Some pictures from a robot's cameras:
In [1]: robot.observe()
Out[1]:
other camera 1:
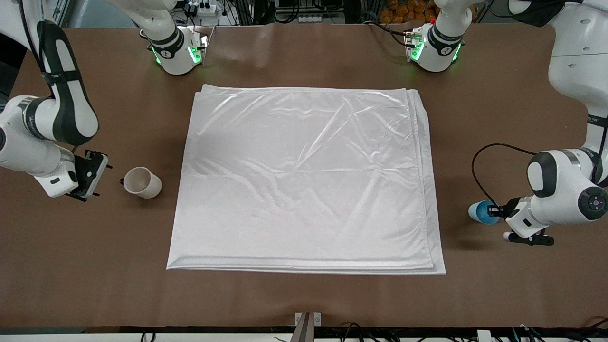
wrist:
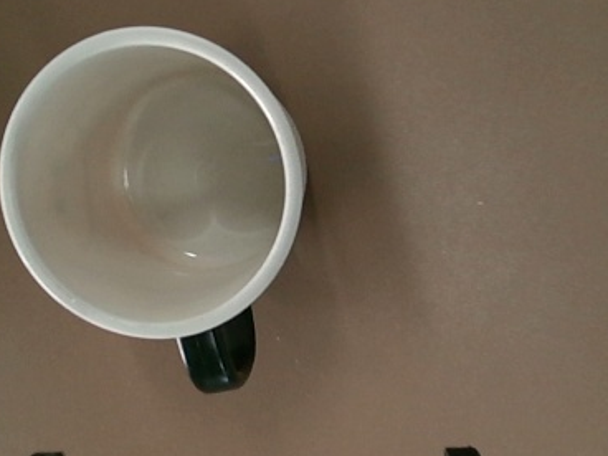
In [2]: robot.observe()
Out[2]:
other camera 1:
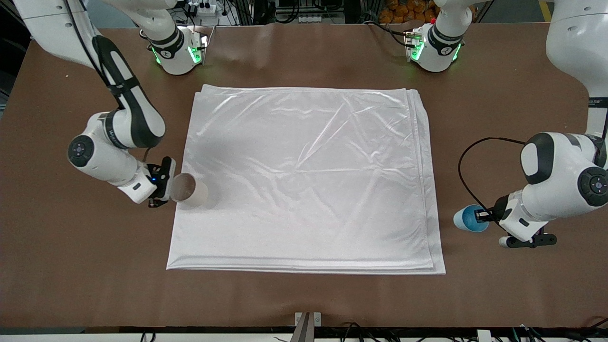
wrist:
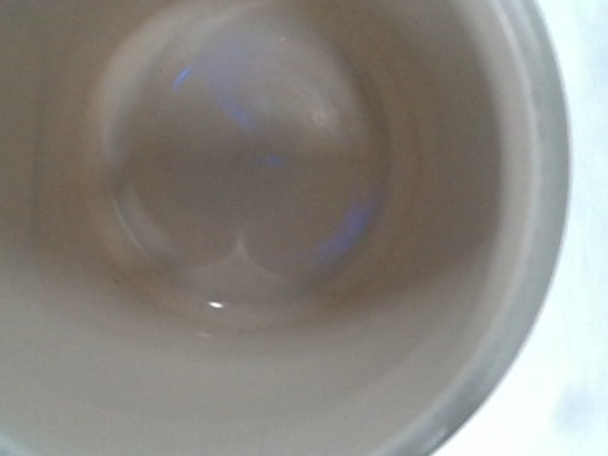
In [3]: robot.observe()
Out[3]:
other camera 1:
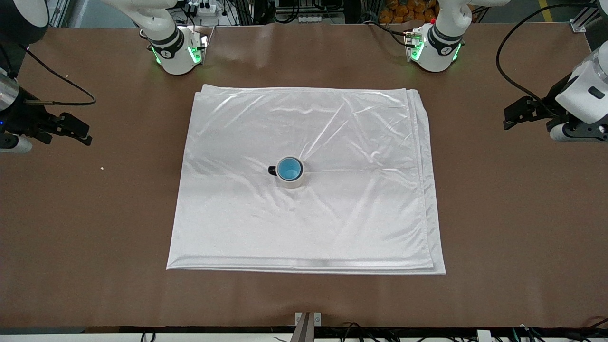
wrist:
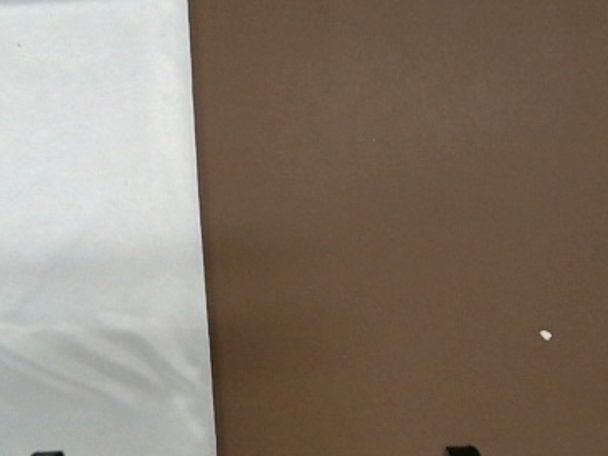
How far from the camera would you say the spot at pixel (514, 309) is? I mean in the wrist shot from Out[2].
17.9 centimetres
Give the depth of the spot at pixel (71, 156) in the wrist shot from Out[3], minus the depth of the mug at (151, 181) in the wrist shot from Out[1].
27.6 centimetres
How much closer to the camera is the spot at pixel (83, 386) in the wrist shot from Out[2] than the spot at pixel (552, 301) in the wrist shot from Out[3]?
47.0 centimetres
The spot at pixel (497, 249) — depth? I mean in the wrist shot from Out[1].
27.8 centimetres
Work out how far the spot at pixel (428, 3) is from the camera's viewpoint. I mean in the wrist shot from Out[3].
55.1 centimetres
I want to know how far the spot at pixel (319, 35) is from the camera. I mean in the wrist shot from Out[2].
16.2 centimetres
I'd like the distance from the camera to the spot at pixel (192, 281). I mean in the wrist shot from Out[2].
16.8 centimetres
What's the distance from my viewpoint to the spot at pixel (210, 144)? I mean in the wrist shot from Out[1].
28.0 centimetres
